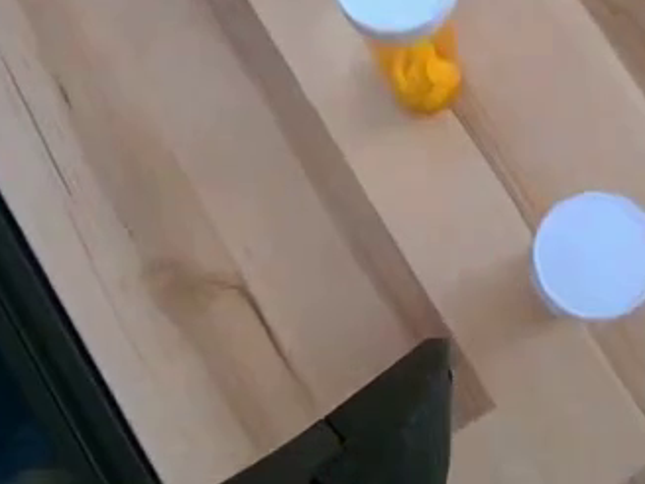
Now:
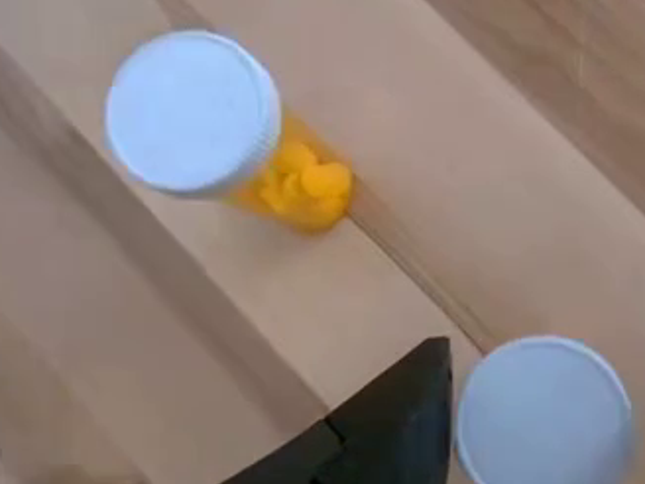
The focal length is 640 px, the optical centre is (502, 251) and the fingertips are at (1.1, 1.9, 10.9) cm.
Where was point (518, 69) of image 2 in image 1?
[608, 20]
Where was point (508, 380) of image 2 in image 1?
[573, 222]
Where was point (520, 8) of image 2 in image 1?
out of view
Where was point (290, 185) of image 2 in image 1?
[414, 70]
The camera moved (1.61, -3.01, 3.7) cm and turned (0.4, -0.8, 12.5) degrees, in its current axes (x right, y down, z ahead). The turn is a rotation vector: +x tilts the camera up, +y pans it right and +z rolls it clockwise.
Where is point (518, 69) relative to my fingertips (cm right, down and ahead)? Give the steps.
In image 1: (608, 20)
Lens distortion: small
With the camera's turn undone = (608, 20) rotated by (-0.4, 0.8, -12.5) degrees = (565, 6)
Parallax in y = 6 − 69 = -63 px
Pixels from centre = 6 − 251 = -245 px
Depth = (focal length × move down − pixels from centre × move ahead) ÷ parallax = (640 × (-3.01) − (-245) × 3.7) ÷ (-63) = (-1926.4 − (-906.5)) ÷ (-63) = -1019.9 ÷ (-63) = 16.2 cm
Right of the camera = (x − centre x) × depth ÷ focal length = (518 − 502) × 16.2 ÷ 640 = 0.4 cm
Down from the camera = (y − centre y) × depth ÷ focal length = (69 − 251) × 16.2 ÷ 640 = -4.6 cm
From the fingertips = (right, down, depth) − fingertips = (0.4, -4.6, 16.2) − (1.1, 1.9, 10.9) = (-0.7, -6.5, 5.3) cm
Is that point where the fingertips would close? no
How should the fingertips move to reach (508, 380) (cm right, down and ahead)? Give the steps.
In image 1: (573, 222)
Lens distortion: small
With the camera's turn undone = (573, 222) rotated by (-0.4, 0.8, -12.5) degrees = (574, 211)
Parallax in y = 211 − 380 = -169 px
Pixels from centre = 211 − 251 = -40 px
Depth = (focal length × move down − pixels from centre × move ahead) ÷ parallax = (640 × (-3.01) − (-40) × 3.7) ÷ (-169) = (-1926.4 − (-148)) ÷ (-169) = -1778.4 ÷ (-169) = 10.5 cm
Right of the camera = (x − centre x) × depth ÷ focal length = (508 − 502) × 10.5 ÷ 640 = 0.1 cm
Down from the camera = (y − centre y) × depth ÷ focal length = (380 − 251) × 10.5 ÷ 640 = 2.1 cm
From the fingertips = (right, down, depth) − fingertips = (0.1, 2.1, 10.5) − (1.1, 1.9, 10.9) = (-1.0, 0.2, -0.4) cm
Is that point where the fingertips would close? yes
